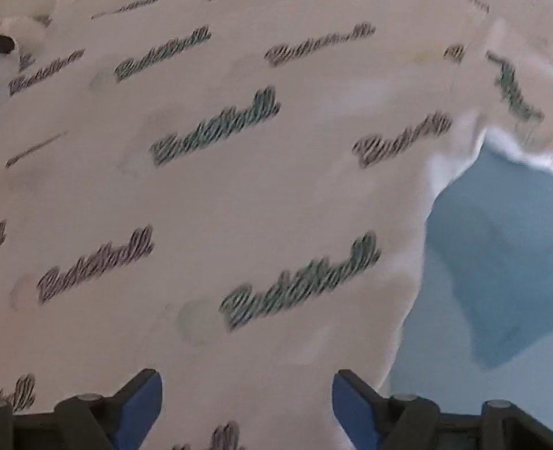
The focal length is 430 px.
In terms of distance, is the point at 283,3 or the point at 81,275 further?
the point at 283,3

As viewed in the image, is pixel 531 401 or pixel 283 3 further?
pixel 283 3

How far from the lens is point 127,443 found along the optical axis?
90mm

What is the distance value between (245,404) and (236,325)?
3.3 cm

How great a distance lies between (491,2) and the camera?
0.26 m

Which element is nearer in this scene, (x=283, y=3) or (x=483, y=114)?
(x=483, y=114)

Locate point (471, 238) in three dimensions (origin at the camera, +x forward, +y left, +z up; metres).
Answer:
(0.177, -0.086, -0.004)

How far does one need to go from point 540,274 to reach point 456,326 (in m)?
0.05

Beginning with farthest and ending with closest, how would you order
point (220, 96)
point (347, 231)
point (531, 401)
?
point (220, 96) > point (347, 231) > point (531, 401)

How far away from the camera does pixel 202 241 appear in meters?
0.20

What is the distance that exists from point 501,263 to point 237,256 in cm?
11.7

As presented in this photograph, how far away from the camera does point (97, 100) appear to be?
27.2 cm

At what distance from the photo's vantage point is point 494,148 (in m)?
0.20

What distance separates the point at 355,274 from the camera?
0.18 metres

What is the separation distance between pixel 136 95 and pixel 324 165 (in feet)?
0.46

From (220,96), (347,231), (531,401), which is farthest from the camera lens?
(220,96)

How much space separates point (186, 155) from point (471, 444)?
195 mm

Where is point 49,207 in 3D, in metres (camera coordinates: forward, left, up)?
(0.229, 0.132, 0.014)

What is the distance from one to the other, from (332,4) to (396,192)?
0.16m

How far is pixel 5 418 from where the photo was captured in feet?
0.23

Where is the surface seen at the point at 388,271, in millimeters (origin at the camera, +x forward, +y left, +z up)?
(176, -47, -19)

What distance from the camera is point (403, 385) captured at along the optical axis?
6.01 inches

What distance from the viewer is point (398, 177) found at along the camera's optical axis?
0.20 meters
